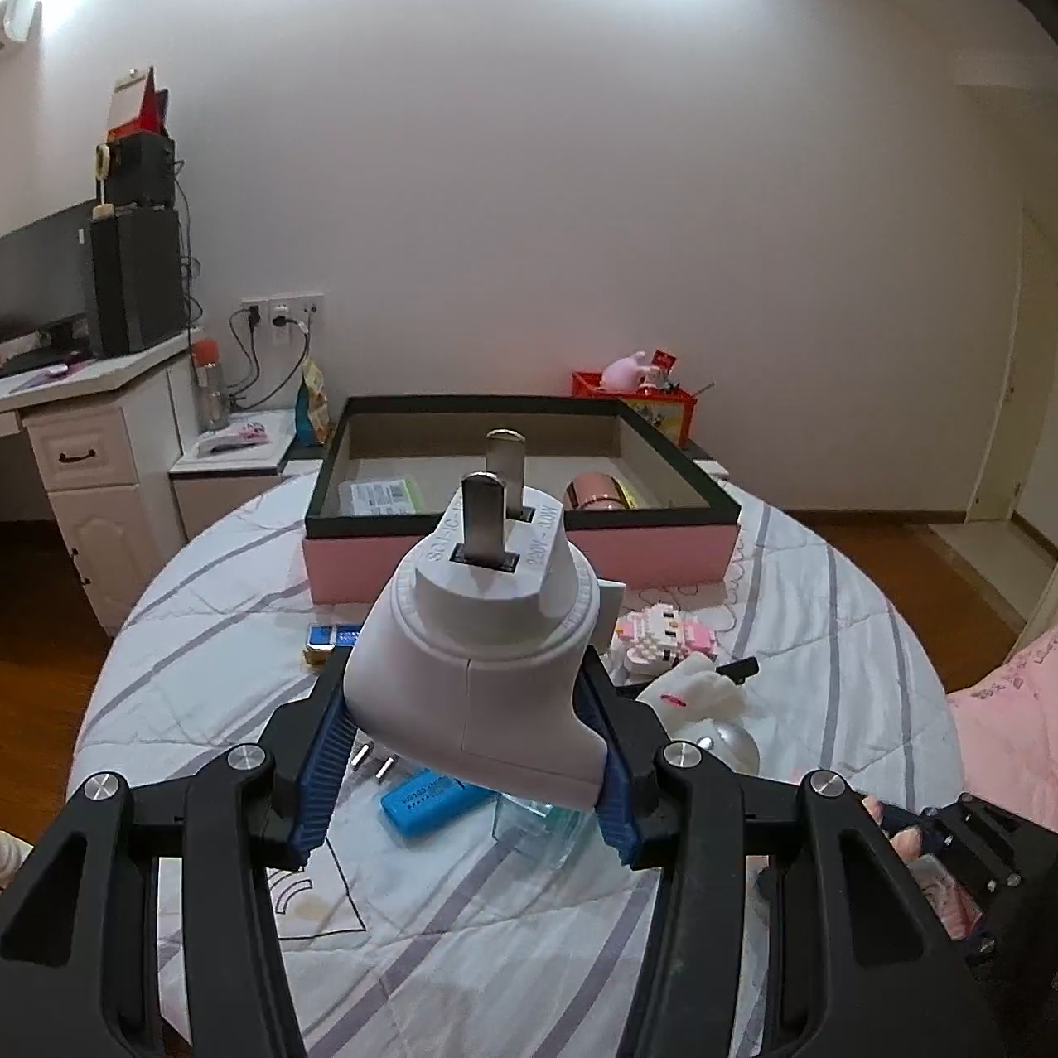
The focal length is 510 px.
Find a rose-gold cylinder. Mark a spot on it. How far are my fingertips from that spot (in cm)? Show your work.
Where the fingertips would meet: pixel (456, 659), depth ≈ 13.1 cm
Rose-gold cylinder: pixel (596, 491), depth ≈ 33.8 cm
Forward = object depth - fingertip depth = 33.8 - 13.1 = 20.7 cm
Right of the fingertips ≈ 9.4 cm
Down from the fingertips ≈ -5.8 cm
Distance = sqrt(forward^2 + right^2 + down^2) = sqrt(20.7^2 + 9.4^2 + (-5.8)^2) = 23.5 cm
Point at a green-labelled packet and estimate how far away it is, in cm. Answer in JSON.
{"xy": [380, 497], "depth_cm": 34.2}
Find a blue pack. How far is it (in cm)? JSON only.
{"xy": [426, 798], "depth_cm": 17.9}
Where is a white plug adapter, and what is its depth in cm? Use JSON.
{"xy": [480, 628], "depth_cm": 8.4}
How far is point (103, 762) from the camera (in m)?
0.180
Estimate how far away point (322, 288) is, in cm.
126.6
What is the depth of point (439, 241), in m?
1.231
